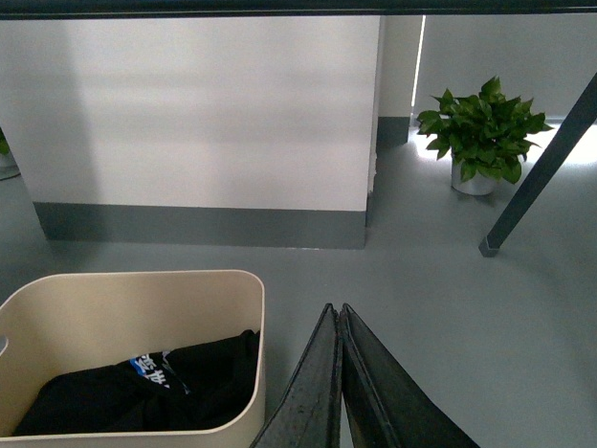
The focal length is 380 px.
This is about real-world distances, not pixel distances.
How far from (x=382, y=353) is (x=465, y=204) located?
1.24 metres

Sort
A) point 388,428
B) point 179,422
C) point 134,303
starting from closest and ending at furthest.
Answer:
1. point 388,428
2. point 179,422
3. point 134,303

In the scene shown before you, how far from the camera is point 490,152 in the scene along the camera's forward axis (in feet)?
3.76

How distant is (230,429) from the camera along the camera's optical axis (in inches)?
14.48

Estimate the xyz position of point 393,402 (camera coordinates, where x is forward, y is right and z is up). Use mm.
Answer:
(66, 17, -31)

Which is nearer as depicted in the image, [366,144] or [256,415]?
[256,415]

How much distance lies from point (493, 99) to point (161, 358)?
3.896 feet

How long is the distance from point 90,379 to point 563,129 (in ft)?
2.95

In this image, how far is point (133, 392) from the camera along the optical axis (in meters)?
0.58

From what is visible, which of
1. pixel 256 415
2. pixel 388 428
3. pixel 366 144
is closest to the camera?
pixel 388 428

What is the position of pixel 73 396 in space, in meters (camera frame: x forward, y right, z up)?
(0.552, -0.332, -0.255)

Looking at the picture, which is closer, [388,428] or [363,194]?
[388,428]

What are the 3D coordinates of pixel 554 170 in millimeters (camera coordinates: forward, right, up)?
(729, 492, 102)

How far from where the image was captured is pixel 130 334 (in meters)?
0.62

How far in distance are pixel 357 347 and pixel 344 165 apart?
823mm

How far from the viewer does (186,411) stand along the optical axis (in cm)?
54.1

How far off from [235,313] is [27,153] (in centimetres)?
71.9

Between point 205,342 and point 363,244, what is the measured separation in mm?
503

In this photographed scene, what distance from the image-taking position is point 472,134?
1.18m

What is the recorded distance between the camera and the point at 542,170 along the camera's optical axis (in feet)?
2.42

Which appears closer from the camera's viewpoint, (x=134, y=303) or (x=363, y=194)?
(x=134, y=303)

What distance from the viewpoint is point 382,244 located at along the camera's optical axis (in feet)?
3.33

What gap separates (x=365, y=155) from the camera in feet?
2.84
